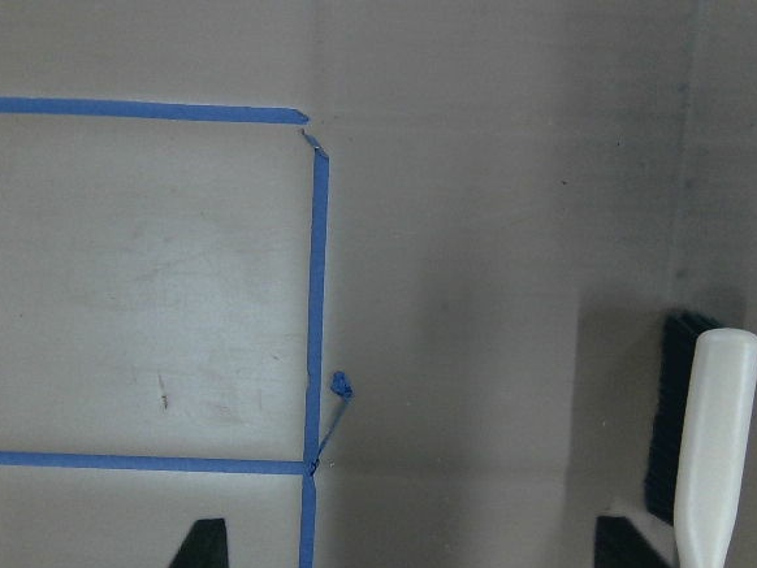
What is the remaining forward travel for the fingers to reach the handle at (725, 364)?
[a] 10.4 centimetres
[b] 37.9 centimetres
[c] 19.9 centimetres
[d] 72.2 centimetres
[c]
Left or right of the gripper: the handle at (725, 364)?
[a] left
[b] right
[b]
